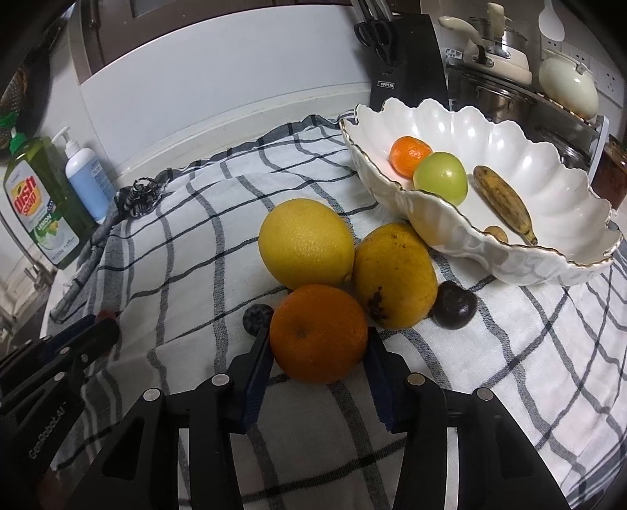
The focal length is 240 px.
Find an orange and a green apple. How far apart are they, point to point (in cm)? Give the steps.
Orange: at (318, 330), depth ~ 9.8 cm
Green apple: at (441, 174), depth ~ 15.7 cm
Gap across the image ~ 13.5 cm
Depth gap = 15.7 - 9.8 = 5.9 cm
Straight-line distance = sqrt(gap across the image**2 + depth gap**2) = sqrt(13.5**2 + 5.9**2) = 14.7 cm
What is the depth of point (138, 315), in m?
0.160
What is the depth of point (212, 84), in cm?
28.5
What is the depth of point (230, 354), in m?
0.134
